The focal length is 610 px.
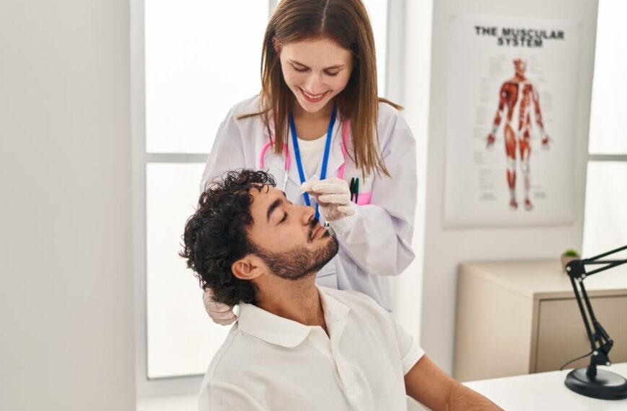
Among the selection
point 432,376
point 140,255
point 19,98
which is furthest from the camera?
point 140,255

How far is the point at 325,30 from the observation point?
4.57ft

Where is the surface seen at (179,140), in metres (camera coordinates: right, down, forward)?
(-0.52, -0.25, 2.35)

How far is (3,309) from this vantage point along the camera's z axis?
6.67 feet

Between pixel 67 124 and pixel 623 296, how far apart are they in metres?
2.01

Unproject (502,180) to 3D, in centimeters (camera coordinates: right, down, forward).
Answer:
(77, -10, 246)

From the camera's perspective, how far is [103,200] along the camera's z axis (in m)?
2.09

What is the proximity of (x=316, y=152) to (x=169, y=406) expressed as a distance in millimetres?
1291

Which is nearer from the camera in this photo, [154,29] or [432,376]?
[432,376]

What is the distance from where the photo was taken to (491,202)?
2456 millimetres

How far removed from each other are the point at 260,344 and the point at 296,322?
0.10 metres

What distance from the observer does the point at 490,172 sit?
96.4 inches

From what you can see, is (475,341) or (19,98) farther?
(475,341)

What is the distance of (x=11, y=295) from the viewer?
80.0 inches

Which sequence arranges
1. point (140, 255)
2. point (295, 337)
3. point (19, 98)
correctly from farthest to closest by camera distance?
point (140, 255)
point (19, 98)
point (295, 337)

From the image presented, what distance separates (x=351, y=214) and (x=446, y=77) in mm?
1133

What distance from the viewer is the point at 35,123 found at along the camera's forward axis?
6.55 feet

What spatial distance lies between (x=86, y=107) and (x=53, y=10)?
320 millimetres

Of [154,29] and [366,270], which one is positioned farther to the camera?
[154,29]

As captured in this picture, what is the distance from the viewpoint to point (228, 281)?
134 centimetres

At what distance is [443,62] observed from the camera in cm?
234

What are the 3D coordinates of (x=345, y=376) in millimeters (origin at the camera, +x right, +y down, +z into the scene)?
(68, 369, 1298)

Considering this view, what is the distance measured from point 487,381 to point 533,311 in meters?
0.37
